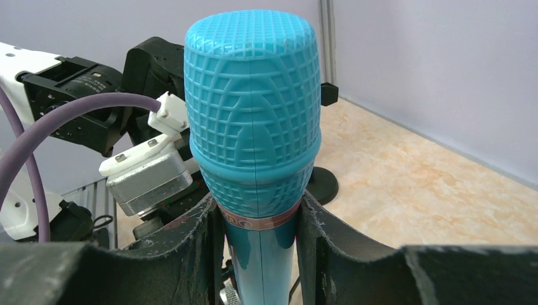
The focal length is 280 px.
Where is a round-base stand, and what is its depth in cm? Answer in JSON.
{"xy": [321, 187], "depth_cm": 55.3}
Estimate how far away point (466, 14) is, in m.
0.49
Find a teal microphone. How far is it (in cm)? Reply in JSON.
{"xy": [252, 86], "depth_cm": 6.9}
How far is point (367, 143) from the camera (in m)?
0.67
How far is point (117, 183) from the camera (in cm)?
14.8
